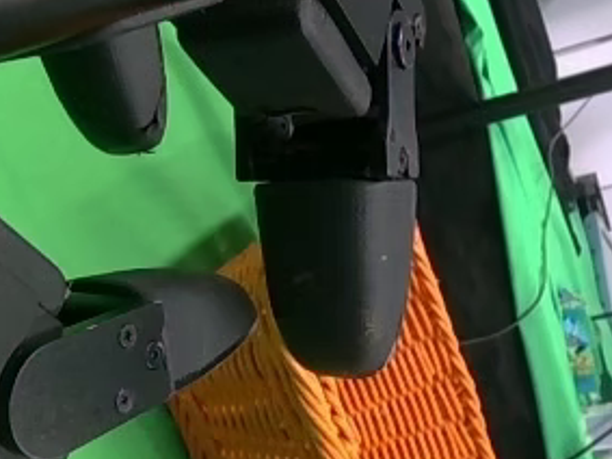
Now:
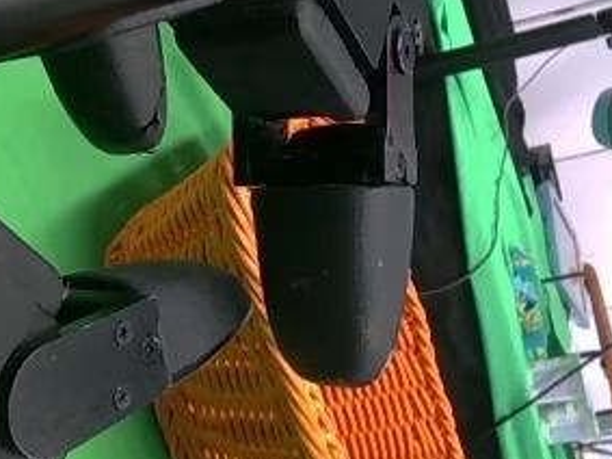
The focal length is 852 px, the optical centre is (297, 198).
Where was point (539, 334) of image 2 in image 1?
[592, 377]
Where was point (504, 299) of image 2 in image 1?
[555, 343]
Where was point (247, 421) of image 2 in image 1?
out of view
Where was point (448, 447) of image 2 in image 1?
out of view
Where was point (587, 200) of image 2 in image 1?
out of view
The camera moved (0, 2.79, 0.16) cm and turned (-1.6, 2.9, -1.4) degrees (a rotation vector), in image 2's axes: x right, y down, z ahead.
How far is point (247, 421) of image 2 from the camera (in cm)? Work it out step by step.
Match in image 1: out of view, so can't triangulate
Depth by eye ≈ 33.5 cm
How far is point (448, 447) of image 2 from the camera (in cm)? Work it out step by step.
Match in image 1: out of view, so can't triangulate
Depth by eye ≈ 50.5 cm
